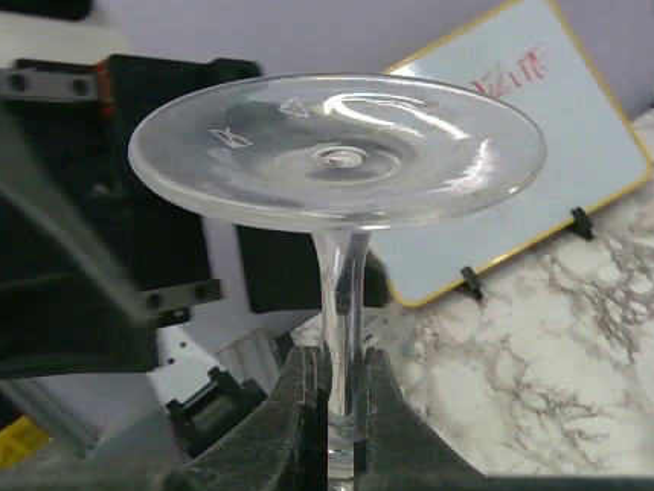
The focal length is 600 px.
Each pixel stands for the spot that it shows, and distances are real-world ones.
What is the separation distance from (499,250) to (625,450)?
29.9cm

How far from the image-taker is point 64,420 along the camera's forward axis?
0.839 meters

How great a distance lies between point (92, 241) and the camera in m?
0.150

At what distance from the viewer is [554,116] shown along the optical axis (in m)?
0.719

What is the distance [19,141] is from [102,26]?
83 mm

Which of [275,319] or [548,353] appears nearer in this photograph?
[548,353]

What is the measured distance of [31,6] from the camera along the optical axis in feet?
0.714

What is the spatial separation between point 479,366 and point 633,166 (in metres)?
0.314

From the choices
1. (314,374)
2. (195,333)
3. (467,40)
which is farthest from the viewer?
(195,333)

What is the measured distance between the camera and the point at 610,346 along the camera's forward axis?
0.552 meters

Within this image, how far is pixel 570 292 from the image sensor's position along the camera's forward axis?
0.639 metres

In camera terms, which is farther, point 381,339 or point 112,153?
point 381,339

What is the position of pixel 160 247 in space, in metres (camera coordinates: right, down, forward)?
(-0.062, 0.001, 0.231)

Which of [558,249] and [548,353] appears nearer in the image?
[548,353]

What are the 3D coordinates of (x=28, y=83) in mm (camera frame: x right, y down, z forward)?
(-97, -53, 205)

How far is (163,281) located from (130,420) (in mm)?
705

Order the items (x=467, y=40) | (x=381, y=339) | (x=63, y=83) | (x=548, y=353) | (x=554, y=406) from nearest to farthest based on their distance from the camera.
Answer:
1. (x=63, y=83)
2. (x=554, y=406)
3. (x=548, y=353)
4. (x=381, y=339)
5. (x=467, y=40)

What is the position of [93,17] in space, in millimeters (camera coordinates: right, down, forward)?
(-86, -84, 232)

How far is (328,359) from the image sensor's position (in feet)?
0.431

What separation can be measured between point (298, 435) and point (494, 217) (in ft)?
2.175

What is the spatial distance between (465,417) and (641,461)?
6.62 inches

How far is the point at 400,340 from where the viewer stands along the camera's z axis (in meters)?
0.680

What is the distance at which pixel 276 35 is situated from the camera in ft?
2.483
